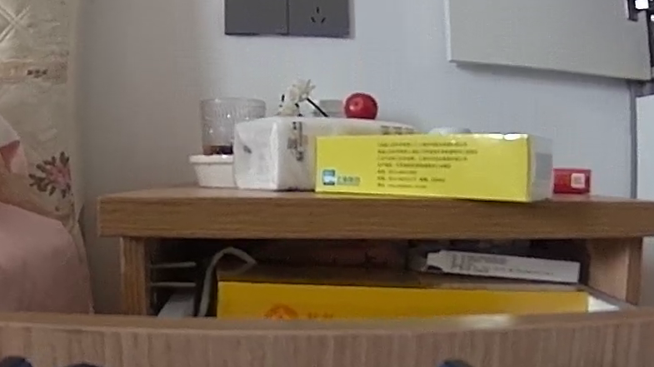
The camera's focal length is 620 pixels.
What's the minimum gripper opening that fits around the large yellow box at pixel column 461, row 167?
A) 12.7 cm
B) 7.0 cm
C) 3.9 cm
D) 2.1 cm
C
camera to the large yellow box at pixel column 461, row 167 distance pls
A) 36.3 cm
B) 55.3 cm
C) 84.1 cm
A
